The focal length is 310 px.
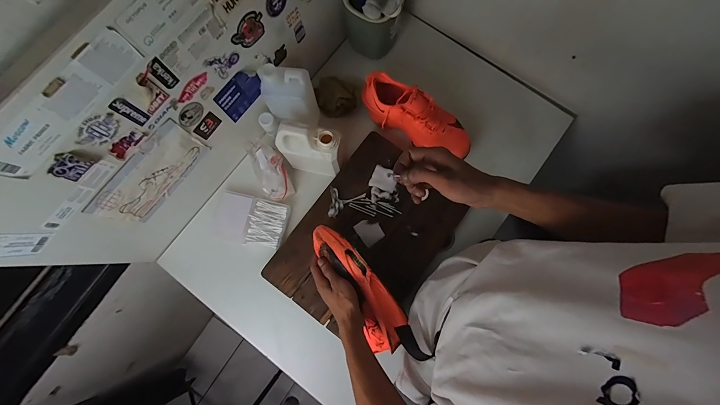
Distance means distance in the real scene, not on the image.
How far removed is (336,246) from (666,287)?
0.446m

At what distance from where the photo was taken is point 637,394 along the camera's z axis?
0.182m

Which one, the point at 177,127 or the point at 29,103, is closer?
the point at 29,103

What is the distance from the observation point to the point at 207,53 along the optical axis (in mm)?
482

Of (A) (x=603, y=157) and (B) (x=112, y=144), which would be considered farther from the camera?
(A) (x=603, y=157)

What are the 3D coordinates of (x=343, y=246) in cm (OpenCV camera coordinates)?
(-3.0, 8.1, 56.9)

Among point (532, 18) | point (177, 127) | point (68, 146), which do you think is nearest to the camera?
point (68, 146)

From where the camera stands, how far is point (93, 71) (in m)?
0.360

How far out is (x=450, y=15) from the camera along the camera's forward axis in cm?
74.8

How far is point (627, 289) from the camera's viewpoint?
0.740ft

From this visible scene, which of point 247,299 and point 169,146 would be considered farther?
point 247,299

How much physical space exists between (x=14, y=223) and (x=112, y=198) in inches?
4.56

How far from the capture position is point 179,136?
531 millimetres

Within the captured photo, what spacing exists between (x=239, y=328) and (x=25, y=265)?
1.250 feet

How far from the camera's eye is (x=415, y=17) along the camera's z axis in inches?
32.15

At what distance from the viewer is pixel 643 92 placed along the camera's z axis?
633 mm

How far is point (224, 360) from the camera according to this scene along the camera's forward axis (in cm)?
129.8

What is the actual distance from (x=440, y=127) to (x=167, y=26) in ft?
1.715

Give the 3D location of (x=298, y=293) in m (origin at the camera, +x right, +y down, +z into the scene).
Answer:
(-0.133, 0.197, 0.664)

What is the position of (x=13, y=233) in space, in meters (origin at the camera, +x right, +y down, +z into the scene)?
(-0.458, 0.042, 0.405)

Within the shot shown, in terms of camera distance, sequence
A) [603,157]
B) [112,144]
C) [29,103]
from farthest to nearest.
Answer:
[603,157], [112,144], [29,103]

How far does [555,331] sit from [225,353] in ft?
4.482

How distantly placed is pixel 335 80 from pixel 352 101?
6.7 centimetres
